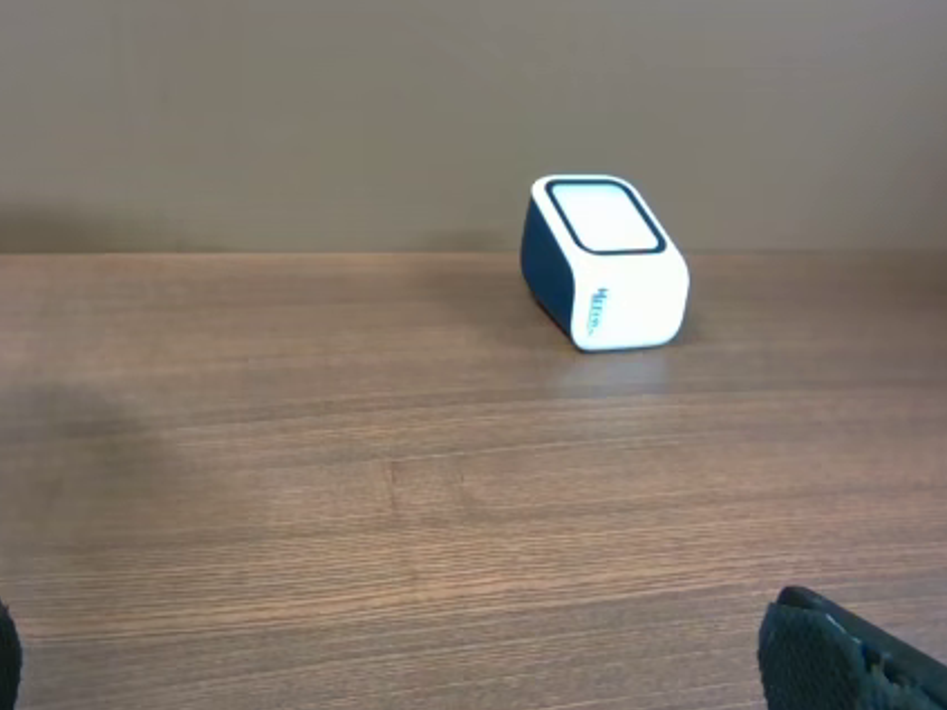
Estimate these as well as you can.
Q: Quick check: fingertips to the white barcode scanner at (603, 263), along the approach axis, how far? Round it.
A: 39 cm.
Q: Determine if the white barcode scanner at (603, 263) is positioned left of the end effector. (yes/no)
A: no
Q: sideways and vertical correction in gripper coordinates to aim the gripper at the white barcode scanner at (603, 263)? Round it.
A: Right: 14 cm / down: 7 cm.
